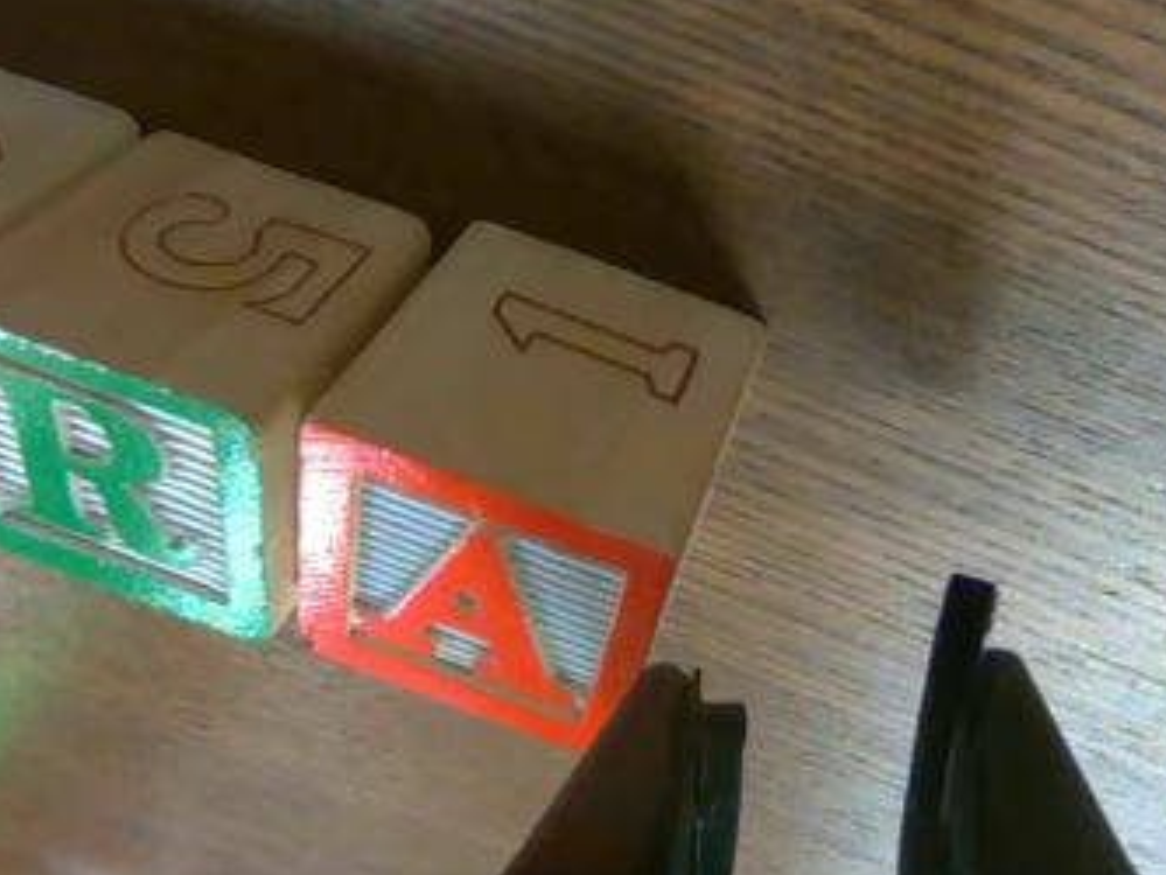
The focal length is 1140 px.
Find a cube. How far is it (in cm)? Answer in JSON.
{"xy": [512, 442], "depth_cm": 8.8}
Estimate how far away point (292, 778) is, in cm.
17.9
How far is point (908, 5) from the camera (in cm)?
8.7
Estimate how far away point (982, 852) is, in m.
0.062
